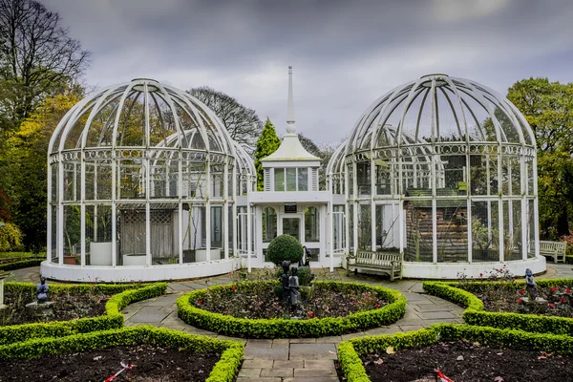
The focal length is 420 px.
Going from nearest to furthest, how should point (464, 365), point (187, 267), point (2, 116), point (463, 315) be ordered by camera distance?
1. point (464, 365)
2. point (463, 315)
3. point (187, 267)
4. point (2, 116)

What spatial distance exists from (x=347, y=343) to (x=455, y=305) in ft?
15.7

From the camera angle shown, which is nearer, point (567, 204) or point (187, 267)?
point (187, 267)

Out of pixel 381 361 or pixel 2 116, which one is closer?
pixel 381 361

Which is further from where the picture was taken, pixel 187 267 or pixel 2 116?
pixel 2 116

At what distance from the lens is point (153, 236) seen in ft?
47.3

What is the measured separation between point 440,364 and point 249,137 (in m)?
31.0

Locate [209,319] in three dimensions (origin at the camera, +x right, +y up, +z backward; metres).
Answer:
(-1.52, -2.54, -8.37)

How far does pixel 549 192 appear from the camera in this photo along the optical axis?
24344 mm

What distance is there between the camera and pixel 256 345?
760 cm

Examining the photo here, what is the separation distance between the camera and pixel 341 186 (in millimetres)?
19984

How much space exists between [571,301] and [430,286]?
3330 mm

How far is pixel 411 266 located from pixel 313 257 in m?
4.57

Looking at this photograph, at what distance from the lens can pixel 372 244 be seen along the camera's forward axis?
1518cm

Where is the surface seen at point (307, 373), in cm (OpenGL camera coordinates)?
(30, -269, -623)

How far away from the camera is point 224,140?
54.0ft

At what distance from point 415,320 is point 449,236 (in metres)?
5.52

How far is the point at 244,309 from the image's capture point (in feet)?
30.6

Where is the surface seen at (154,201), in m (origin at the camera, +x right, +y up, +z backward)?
(-4.40, -0.37, -14.08)

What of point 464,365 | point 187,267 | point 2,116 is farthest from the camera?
point 2,116

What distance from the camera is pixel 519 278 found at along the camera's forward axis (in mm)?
13617

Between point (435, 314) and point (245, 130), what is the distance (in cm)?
2839

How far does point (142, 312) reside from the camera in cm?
991
